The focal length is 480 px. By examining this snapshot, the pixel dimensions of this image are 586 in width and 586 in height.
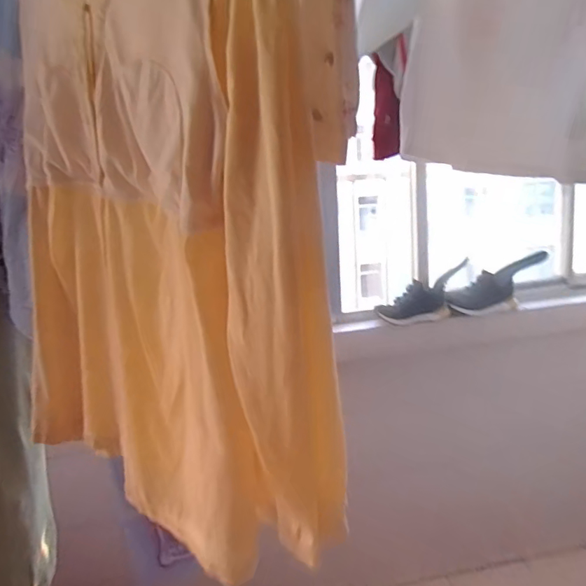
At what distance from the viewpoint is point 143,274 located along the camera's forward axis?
491 mm

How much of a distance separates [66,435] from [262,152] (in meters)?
0.524

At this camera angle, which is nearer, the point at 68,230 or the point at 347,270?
the point at 68,230

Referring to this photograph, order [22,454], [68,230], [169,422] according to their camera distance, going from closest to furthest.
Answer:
[169,422], [68,230], [22,454]

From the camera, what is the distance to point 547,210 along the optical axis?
173.8cm

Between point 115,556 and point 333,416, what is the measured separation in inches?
62.97

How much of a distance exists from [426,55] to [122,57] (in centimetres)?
40.0

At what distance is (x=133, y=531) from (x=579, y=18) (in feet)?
3.518

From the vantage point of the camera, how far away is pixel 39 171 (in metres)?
0.563

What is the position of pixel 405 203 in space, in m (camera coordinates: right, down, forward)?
(0.394, -0.334, 1.693)

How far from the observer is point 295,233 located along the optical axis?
0.348 meters

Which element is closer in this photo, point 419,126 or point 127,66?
point 127,66

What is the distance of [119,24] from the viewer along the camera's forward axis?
42.1cm

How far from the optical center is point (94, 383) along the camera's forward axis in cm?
62.9

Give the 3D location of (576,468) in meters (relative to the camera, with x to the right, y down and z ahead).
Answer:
(1.175, 0.698, 2.191)

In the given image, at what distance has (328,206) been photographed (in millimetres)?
1450

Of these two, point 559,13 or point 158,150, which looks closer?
point 158,150

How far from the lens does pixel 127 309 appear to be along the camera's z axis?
0.504 meters

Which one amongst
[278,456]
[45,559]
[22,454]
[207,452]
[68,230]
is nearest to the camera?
[278,456]

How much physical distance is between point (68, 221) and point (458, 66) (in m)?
0.534

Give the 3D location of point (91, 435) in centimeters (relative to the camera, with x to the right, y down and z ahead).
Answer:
(-26.1, 17.6, 63.7)

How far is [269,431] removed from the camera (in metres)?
0.386

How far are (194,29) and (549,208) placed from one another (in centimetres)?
170.8
